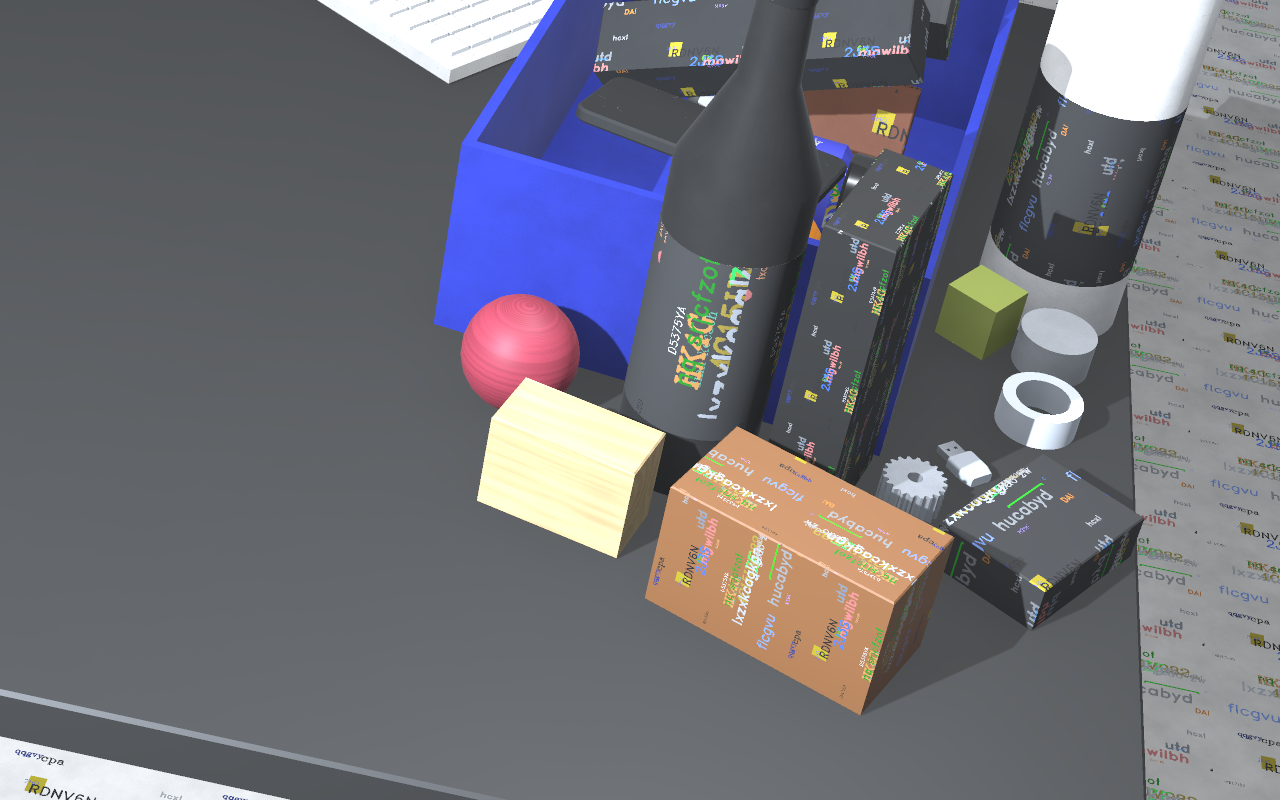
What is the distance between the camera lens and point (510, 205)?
1434mm

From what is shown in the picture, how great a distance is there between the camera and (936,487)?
4.654 ft

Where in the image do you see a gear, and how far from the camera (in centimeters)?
(913,487), 141.5 centimeters

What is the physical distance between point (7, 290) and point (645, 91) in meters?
0.384

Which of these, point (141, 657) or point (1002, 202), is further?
point (1002, 202)

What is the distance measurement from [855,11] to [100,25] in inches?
19.36

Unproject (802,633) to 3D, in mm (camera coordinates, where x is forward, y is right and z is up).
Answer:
(1289, 79, -113)

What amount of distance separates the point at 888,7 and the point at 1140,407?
1.483m

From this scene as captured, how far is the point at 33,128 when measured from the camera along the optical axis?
5.177ft

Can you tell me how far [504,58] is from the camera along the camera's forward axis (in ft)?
5.677

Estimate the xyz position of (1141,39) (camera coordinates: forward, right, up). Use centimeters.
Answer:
(146.4, 27.6, 19.9)

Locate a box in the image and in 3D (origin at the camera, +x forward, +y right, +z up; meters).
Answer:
(716,33), at (1.556, 0.045, 0.215)

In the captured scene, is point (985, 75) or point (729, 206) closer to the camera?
point (729, 206)

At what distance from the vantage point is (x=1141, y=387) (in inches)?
116.52

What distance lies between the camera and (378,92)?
167.8cm

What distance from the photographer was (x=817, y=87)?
155.6cm

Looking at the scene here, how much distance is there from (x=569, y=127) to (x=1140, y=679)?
0.543 metres

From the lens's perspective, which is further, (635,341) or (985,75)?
(985,75)

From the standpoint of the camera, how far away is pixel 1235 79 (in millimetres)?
3587
